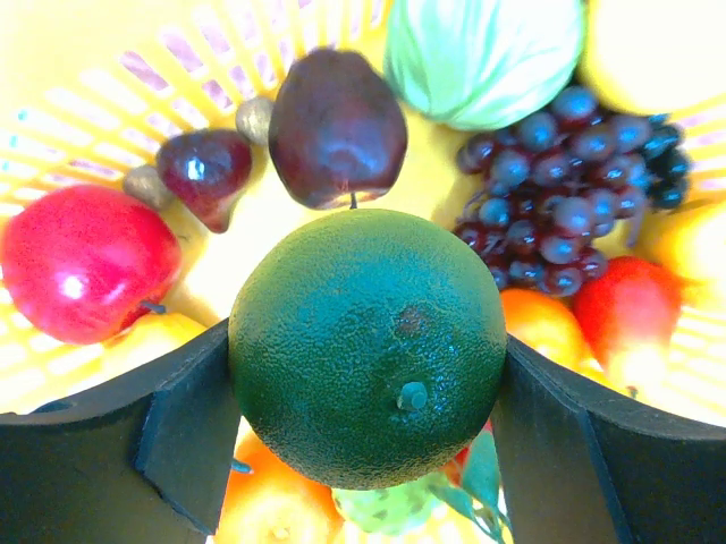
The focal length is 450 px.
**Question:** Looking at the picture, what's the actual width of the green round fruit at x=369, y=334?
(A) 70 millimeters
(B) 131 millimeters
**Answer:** (A) 70 millimeters

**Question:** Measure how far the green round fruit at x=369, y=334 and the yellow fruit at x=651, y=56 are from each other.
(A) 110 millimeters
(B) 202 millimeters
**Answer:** (B) 202 millimeters

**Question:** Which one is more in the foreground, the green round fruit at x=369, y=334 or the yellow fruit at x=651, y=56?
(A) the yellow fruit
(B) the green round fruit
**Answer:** (B) the green round fruit

